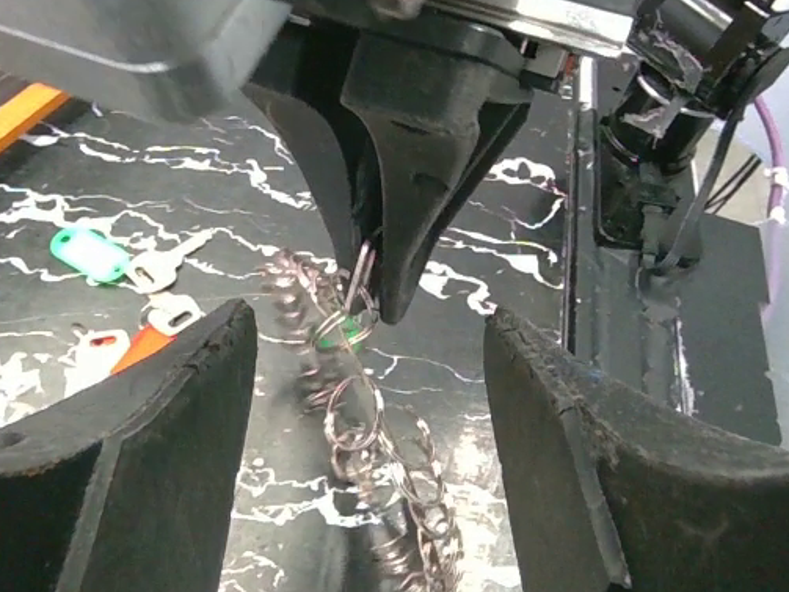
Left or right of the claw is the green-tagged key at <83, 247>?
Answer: left
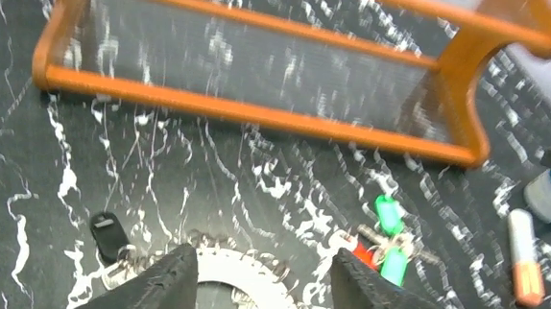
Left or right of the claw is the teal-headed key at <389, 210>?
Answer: right
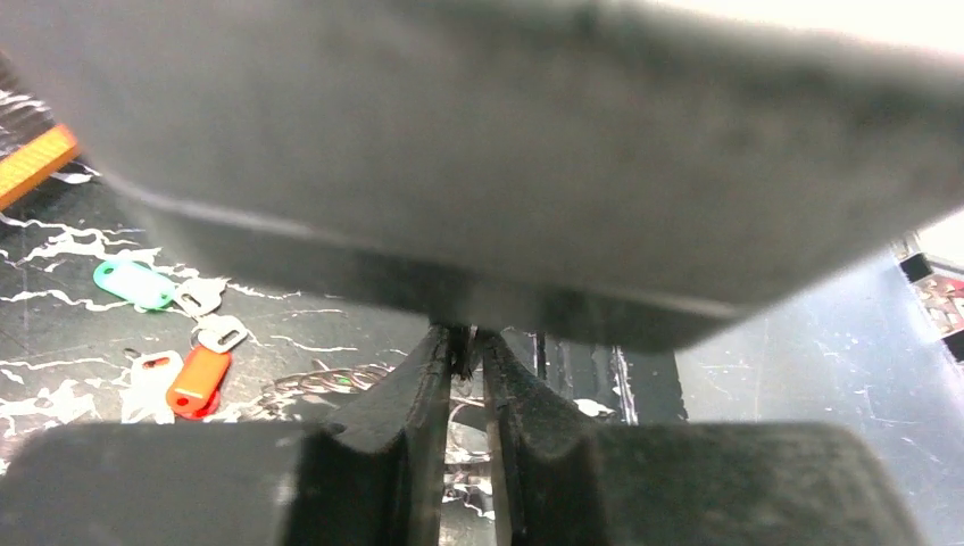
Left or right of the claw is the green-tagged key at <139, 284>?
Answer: left
